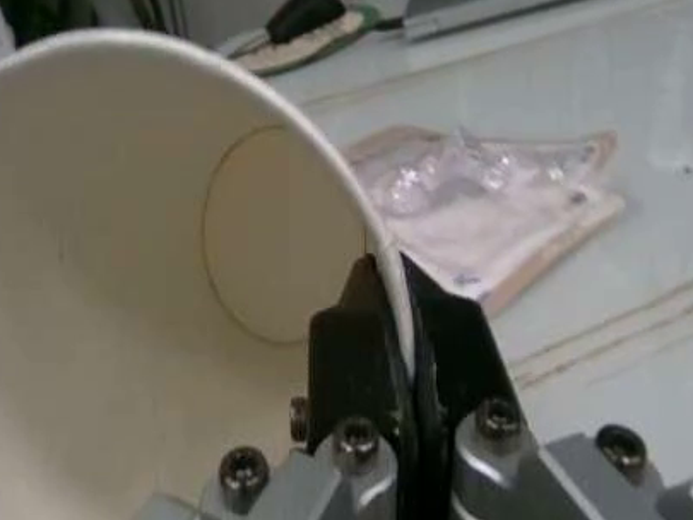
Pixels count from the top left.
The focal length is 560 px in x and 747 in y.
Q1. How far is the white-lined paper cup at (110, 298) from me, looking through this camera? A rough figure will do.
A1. about 18cm

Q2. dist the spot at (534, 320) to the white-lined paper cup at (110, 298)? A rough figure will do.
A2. about 17cm

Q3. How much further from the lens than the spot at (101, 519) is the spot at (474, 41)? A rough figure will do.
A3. about 37cm

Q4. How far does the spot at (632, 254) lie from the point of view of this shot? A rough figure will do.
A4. about 26cm

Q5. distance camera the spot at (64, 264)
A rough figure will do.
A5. about 17cm

